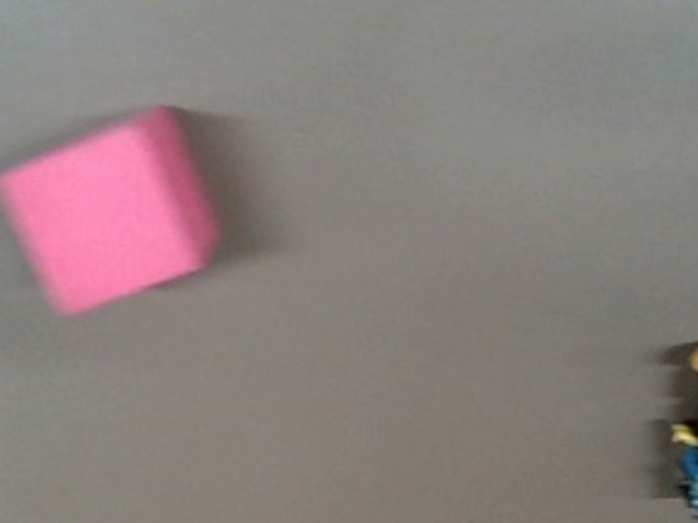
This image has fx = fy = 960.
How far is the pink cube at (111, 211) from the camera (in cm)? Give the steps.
True span: about 6.1 cm
Edges: (81, 139), (145, 289)
Span in the image = sqrt((145 - 81)^2 + (289 - 139)^2) = 163 px
Depth = focal length * true span / span in the image = 960 * 6.1 / 163 = 35.9 cm
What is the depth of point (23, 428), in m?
0.467
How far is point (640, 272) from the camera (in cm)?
43.3
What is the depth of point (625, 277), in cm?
43.4
